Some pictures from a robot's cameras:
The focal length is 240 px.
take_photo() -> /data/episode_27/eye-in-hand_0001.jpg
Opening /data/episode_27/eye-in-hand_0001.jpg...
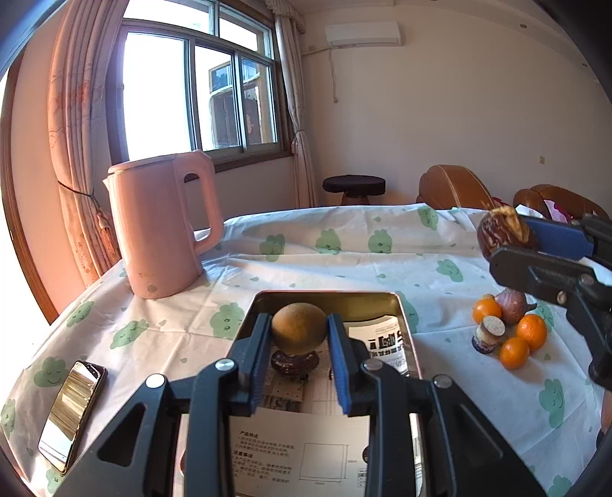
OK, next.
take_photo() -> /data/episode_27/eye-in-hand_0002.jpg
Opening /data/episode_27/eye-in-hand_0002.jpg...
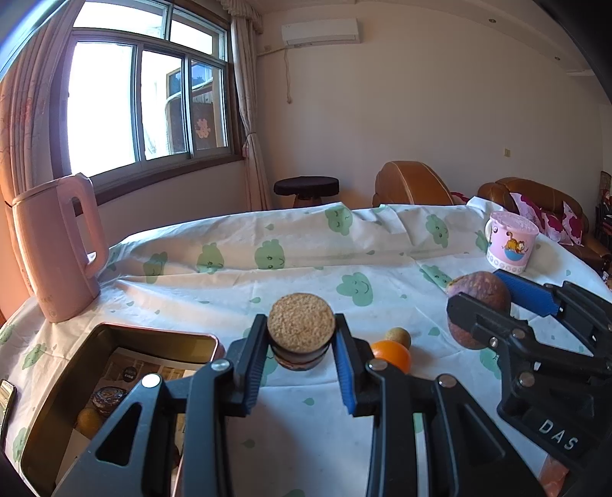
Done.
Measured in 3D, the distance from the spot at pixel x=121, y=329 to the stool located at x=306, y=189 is 75 inches.
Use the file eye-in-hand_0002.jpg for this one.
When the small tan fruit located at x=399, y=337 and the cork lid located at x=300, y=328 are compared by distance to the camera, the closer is the cork lid.
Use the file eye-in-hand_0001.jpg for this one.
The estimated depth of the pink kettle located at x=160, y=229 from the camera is 12 inches.
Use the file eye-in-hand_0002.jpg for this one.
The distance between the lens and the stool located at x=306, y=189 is 76 inches.
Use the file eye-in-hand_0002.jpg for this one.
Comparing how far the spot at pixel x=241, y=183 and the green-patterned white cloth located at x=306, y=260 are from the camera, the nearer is the green-patterned white cloth located at x=306, y=260.
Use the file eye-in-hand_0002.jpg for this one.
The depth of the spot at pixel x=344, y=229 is 14 inches.
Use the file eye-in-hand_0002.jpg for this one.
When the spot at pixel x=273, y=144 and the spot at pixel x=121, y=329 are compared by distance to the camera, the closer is the spot at pixel x=121, y=329.
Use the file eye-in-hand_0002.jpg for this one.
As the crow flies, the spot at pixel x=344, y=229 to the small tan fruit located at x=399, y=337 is 8 inches.
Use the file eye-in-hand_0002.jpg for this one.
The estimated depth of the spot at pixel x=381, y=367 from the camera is 3 inches.
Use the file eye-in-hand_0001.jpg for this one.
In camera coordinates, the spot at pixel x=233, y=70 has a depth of 53 inches.
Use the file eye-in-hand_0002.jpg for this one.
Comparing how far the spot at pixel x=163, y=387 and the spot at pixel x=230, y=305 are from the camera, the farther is the spot at pixel x=230, y=305.
